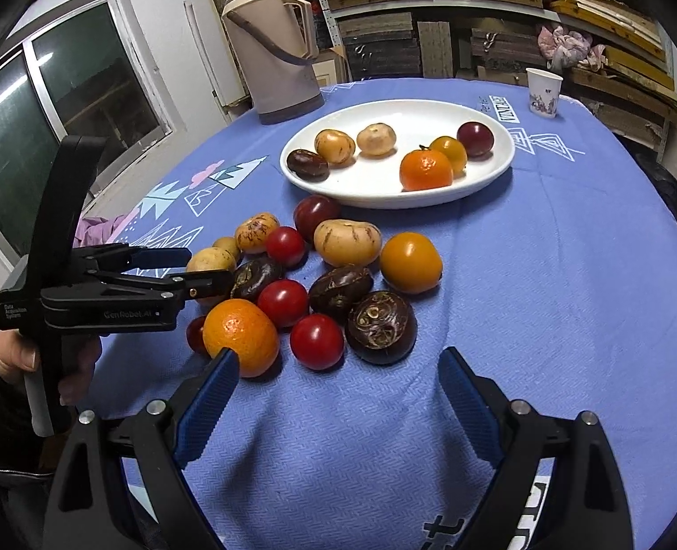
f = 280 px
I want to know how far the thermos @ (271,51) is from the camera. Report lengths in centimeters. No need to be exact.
39 centimeters
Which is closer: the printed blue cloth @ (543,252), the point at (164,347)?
The printed blue cloth @ (543,252)
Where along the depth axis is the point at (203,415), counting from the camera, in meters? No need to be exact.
0.08 meters
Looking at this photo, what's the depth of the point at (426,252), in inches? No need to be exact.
6 inches
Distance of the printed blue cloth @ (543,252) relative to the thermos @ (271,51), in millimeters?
552 millimeters
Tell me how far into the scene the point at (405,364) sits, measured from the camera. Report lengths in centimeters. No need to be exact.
15 centimeters
